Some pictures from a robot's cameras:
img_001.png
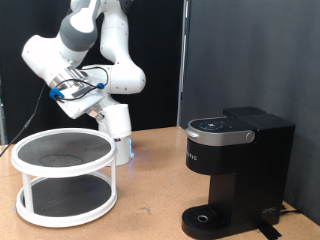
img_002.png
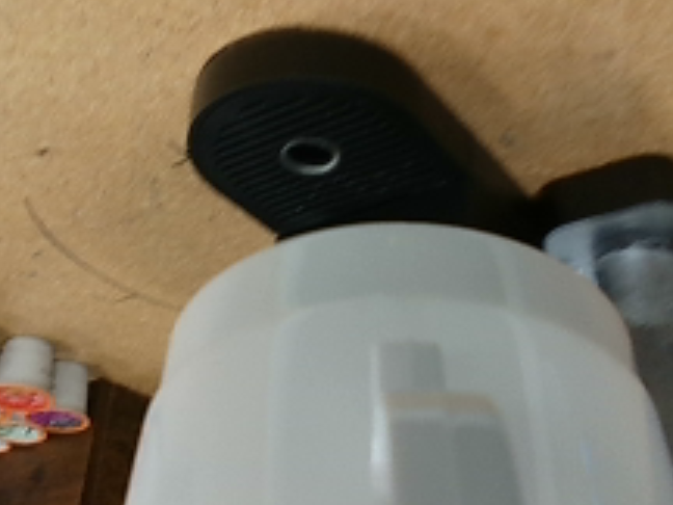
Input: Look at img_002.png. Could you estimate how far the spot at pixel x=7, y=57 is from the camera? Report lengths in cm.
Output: about 44.6 cm
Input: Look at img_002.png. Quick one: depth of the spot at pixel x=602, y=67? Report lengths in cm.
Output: about 43.3 cm
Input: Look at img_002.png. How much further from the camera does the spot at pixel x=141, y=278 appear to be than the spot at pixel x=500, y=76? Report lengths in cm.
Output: about 19.0 cm
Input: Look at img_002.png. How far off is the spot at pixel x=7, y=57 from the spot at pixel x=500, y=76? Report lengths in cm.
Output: about 22.9 cm
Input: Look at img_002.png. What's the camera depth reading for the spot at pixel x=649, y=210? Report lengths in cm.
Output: about 47.7 cm
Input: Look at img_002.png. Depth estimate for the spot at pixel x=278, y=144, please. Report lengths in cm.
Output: about 44.7 cm
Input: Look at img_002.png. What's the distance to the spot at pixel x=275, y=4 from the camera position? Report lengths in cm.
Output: about 40.8 cm
